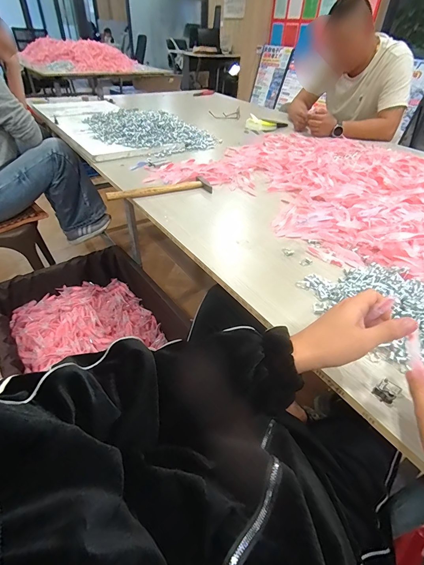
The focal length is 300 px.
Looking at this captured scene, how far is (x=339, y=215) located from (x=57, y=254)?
63.22 inches

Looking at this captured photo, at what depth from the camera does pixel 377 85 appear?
1.323m

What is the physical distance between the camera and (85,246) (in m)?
1.658

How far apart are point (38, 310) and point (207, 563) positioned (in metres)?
1.019

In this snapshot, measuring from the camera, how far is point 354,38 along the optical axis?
1276 millimetres

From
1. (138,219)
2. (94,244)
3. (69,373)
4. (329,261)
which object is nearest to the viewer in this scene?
(69,373)

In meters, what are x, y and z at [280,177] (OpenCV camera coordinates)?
(0.199, -0.306, 0.872)

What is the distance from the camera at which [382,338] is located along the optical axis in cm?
32.4

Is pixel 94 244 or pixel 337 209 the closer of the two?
pixel 337 209

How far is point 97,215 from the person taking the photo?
55.00 inches

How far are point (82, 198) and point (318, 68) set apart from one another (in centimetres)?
136.7

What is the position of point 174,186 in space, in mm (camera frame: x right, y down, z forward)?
(-102, -261, 810)

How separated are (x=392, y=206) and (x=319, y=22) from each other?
1290mm

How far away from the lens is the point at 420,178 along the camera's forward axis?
767 mm

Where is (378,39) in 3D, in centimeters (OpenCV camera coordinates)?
(71.1, -103.8, 128.2)

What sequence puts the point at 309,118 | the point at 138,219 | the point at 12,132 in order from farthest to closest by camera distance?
the point at 138,219 > the point at 309,118 > the point at 12,132

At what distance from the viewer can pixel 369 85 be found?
1.343m

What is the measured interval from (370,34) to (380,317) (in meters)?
1.462

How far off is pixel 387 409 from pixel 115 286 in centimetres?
104.0

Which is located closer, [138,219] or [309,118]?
[309,118]

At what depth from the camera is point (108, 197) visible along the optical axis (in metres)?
0.725

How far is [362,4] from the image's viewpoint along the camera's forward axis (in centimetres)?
119.1

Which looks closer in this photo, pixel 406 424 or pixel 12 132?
pixel 406 424
